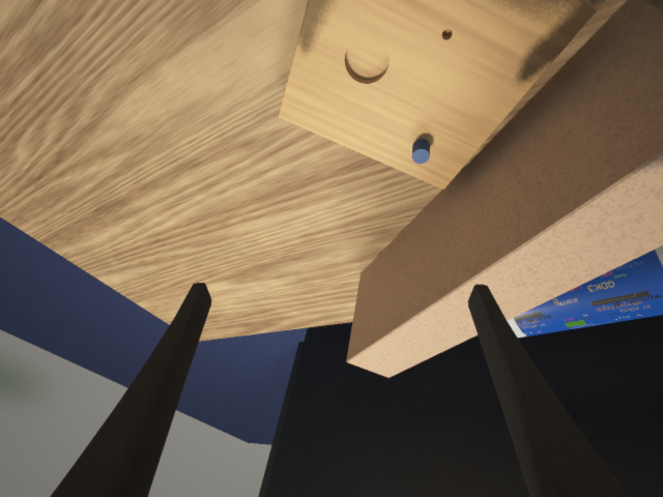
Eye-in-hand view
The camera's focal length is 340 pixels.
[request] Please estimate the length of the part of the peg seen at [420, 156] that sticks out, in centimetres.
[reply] 1.0 cm.
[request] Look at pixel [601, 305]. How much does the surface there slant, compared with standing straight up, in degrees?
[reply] 72 degrees.
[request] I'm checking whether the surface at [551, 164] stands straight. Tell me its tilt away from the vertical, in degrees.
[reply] 0 degrees.
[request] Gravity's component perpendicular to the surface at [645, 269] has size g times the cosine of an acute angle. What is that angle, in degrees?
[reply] 47 degrees.
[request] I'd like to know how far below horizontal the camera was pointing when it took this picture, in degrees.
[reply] 40 degrees.
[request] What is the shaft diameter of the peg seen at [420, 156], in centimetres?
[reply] 1.0 cm.
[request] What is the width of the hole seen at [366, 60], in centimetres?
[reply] 2.2 cm.
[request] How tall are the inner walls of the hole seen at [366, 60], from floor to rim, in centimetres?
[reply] 0.4 cm.
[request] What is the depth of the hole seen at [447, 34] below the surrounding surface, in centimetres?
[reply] 0.5 cm.
